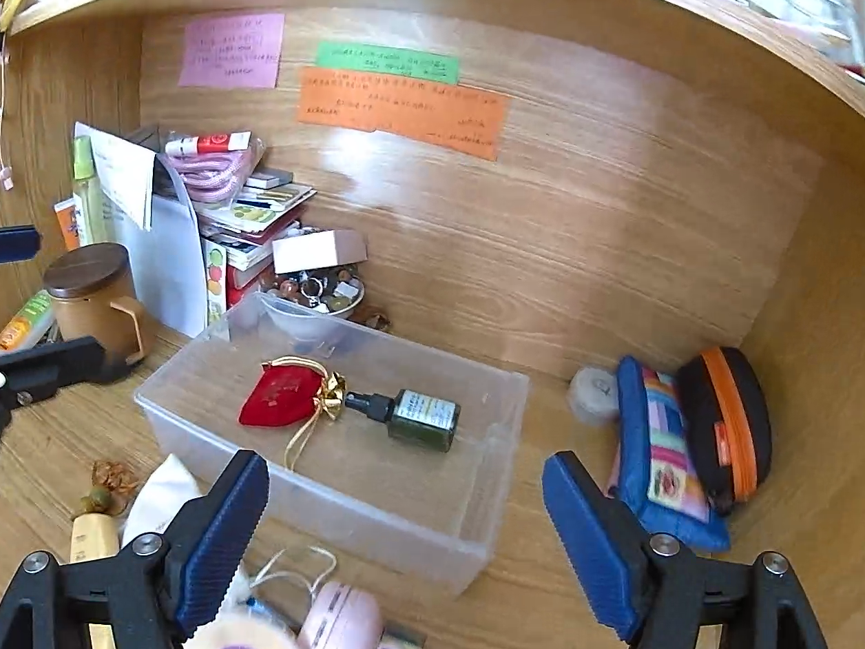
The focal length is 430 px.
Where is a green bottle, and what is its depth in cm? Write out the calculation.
Position in the image: (415, 418)
Edge pixels: (345, 399), (455, 429)
Size in the image = sqrt((455 - 345)^2 + (429 - 399)^2) = 114 px
Real size: about 9.5 cm
Depth = focal length * real size / size in the image = 430 * 9.5 / 114 = 35.8 cm
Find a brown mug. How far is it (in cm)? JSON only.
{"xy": [90, 284], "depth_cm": 28.4}
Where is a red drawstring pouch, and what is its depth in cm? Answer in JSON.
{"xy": [285, 393], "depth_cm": 35.3}
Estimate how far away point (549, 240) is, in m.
0.391
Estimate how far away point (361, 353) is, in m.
0.374
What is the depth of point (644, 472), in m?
0.291
